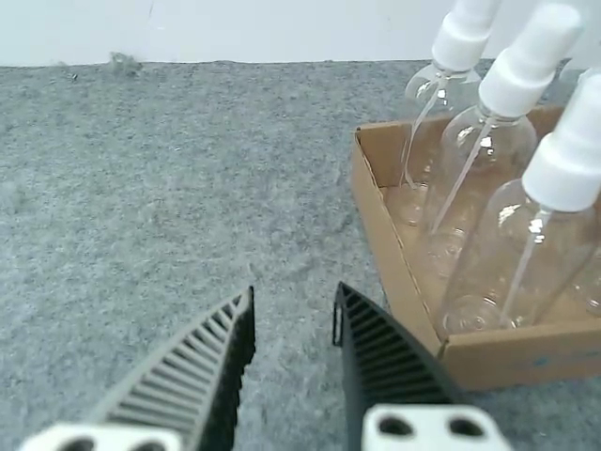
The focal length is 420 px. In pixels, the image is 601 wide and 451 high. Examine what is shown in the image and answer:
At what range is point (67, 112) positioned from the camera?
0.385 metres

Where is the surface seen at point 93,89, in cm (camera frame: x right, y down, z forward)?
(-19.6, -13.2, 40.6)

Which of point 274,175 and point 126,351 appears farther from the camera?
point 274,175

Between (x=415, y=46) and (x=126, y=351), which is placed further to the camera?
(x=415, y=46)

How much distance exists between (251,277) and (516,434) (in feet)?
0.538

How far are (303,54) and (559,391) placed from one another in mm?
377

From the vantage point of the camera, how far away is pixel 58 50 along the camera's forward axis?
0.441 meters

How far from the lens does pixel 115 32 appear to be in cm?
43.0

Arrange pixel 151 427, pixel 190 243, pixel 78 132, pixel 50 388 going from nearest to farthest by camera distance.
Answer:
pixel 151 427 → pixel 50 388 → pixel 190 243 → pixel 78 132

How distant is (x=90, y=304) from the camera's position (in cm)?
25.9

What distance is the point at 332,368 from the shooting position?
23.3cm

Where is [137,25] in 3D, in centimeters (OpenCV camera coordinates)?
(-16.2, -20.3, 42.7)

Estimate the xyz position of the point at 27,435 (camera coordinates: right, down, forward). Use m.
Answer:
(-0.134, 0.102, 0.208)

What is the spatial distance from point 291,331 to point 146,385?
0.539 ft

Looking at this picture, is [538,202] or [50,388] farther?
[50,388]

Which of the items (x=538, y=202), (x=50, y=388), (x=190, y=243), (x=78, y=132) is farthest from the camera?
(x=78, y=132)

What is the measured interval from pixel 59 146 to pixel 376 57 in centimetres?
31.7

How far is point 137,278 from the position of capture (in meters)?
0.269

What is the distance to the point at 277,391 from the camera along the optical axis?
8.97 inches

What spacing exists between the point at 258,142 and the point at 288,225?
0.095m

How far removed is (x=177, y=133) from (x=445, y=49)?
0.769 ft

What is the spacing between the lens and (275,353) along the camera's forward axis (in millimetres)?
239

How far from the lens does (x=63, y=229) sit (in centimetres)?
29.7
